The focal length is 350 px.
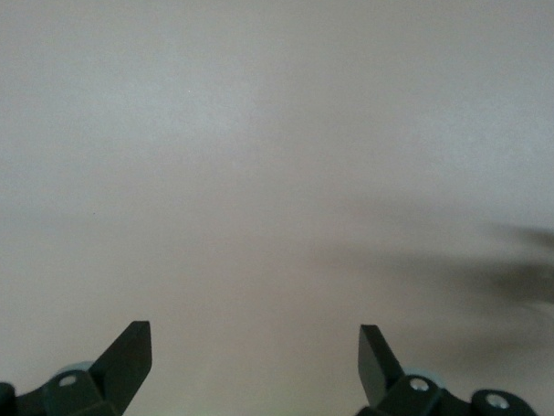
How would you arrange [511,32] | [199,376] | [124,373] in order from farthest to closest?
[199,376], [511,32], [124,373]

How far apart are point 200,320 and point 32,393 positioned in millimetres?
549

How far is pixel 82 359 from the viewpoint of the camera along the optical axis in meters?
0.66

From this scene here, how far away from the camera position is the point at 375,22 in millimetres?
546

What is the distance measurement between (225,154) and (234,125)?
0.162 ft

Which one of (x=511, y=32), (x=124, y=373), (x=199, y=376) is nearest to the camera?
(x=124, y=373)

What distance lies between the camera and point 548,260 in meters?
0.58

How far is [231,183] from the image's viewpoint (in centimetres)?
59.4

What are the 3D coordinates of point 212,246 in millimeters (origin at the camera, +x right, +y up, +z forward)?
(-112, -66, 611)

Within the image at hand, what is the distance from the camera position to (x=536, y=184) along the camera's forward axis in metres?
0.57

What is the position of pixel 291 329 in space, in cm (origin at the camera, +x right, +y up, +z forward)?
(2.6, -21.6, 62.6)

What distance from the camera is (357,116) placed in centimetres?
56.8

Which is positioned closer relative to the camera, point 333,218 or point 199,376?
point 333,218

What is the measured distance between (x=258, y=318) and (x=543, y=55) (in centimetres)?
62.3

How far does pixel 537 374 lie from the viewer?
2.008ft

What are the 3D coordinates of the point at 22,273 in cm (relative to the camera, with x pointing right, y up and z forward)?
(-46.2, -11.9, 63.6)

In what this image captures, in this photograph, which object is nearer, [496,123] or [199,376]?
[496,123]

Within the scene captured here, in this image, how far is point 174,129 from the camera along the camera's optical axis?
585 millimetres

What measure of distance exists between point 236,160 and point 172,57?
0.638ft

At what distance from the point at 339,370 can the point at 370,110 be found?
456 millimetres

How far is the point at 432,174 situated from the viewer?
1.887 feet

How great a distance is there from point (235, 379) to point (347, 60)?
0.59 metres
